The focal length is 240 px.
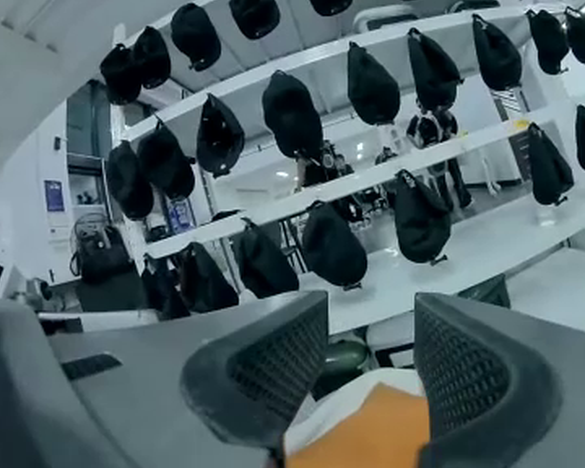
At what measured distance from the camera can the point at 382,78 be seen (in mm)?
534

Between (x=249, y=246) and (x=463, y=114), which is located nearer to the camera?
(x=249, y=246)

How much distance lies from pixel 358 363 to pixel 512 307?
781 mm

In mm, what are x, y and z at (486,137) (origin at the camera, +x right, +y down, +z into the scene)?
(565, -268, 539)

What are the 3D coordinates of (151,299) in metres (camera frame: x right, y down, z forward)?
(-0.471, 0.228, 0.837)

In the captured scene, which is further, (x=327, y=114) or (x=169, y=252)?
(x=327, y=114)

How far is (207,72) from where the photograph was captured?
4.057 feet

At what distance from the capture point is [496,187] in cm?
264.7

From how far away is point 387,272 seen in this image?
916mm

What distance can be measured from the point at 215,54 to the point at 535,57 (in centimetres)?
161.3

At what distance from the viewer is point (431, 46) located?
1.607ft

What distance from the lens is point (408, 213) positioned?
1.935 ft

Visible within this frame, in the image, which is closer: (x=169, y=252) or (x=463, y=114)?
(x=169, y=252)

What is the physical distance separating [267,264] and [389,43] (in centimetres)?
76.8

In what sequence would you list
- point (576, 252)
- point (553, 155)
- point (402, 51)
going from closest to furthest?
point (553, 155)
point (402, 51)
point (576, 252)

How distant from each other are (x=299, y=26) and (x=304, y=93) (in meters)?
0.74

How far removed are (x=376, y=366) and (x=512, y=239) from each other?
74.6cm

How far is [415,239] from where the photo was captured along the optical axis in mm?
588

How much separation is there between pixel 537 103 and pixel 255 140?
1.66m

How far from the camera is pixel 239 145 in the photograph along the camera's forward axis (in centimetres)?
70.4

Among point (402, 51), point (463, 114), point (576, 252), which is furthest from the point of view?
point (463, 114)

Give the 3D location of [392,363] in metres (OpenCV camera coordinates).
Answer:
(0.383, 0.560, 0.964)

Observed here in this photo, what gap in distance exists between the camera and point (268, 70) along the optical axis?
67.3 centimetres
